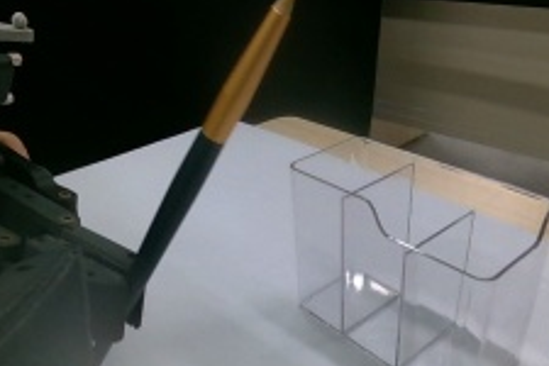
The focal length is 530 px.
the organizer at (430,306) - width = 13.1 centimeters.
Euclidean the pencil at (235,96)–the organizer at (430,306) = 16.2 centimeters.
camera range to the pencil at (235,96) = 12.9 centimeters.
